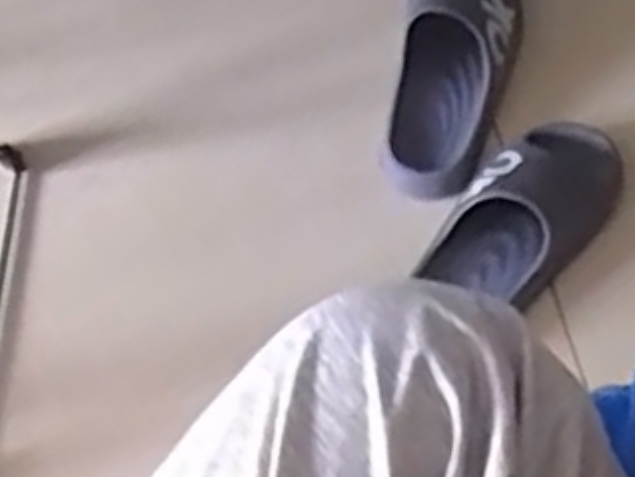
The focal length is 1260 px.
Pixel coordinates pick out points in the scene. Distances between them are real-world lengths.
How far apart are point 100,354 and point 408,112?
34.9 cm

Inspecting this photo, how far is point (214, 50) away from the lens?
49.06 inches

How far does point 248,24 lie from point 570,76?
0.32 metres

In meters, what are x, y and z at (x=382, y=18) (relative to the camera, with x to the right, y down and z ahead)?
(0.063, -0.214, 1.221)

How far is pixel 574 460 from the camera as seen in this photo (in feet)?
1.49

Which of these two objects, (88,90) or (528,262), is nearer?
(528,262)

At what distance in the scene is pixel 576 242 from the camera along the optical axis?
3.706 feet

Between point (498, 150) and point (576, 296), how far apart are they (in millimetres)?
151

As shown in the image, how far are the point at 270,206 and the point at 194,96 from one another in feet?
0.48

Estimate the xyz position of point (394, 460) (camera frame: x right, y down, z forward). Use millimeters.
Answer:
(26, 75, 429)

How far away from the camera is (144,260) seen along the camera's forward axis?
1.17 meters

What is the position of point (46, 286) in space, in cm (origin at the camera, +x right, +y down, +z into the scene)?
(-24.2, 4.3, 116.1)

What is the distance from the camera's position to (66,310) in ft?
3.79

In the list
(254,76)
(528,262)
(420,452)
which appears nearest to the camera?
(420,452)

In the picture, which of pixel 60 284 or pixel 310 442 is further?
pixel 60 284

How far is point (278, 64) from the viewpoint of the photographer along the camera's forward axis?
1.23 meters

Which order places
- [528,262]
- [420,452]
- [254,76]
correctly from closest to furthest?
[420,452], [528,262], [254,76]

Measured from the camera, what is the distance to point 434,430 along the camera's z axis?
0.43 metres

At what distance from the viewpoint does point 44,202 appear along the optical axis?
1191 millimetres

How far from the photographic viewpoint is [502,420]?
42.8 centimetres

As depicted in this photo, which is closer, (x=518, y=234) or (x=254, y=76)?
(x=518, y=234)

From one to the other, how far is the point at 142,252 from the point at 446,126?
0.988 ft

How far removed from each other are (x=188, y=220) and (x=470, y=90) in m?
0.29
